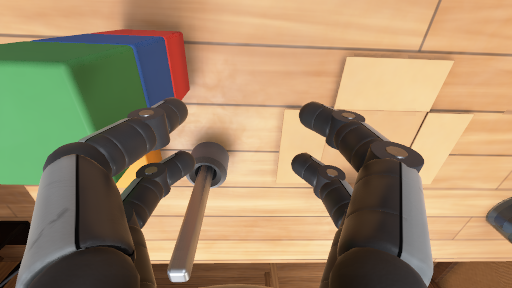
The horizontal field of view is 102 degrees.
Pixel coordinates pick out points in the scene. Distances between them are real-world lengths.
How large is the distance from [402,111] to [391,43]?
0.418 ft

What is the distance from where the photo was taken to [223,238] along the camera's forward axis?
58.5 cm

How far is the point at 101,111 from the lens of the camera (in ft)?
0.466

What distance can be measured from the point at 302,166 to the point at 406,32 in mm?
336

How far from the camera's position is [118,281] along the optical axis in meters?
0.040

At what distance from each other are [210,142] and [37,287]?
1.225 feet

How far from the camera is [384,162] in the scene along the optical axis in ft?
0.233

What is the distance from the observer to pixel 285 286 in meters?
2.250

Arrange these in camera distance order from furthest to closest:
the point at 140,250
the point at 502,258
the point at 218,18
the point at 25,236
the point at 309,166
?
the point at 25,236
the point at 502,258
the point at 218,18
the point at 309,166
the point at 140,250

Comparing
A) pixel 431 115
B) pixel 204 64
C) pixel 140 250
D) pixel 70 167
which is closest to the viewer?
pixel 70 167

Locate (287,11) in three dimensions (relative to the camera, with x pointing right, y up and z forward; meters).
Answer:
(0.046, 0.193, 0.307)

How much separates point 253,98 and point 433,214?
574 millimetres

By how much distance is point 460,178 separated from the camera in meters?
0.491

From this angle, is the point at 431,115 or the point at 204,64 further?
the point at 431,115

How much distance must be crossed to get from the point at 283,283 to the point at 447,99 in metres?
2.399

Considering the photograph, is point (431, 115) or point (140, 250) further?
point (431, 115)

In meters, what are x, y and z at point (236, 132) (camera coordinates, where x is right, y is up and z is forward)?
(-0.038, 0.022, 0.410)

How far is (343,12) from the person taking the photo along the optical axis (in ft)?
1.015

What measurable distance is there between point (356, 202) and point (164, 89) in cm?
24.7

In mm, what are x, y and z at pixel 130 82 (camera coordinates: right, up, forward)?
(-105, 52, 177)

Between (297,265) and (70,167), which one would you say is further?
(297,265)

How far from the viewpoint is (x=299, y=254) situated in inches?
25.06

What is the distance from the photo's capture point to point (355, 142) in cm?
8.9
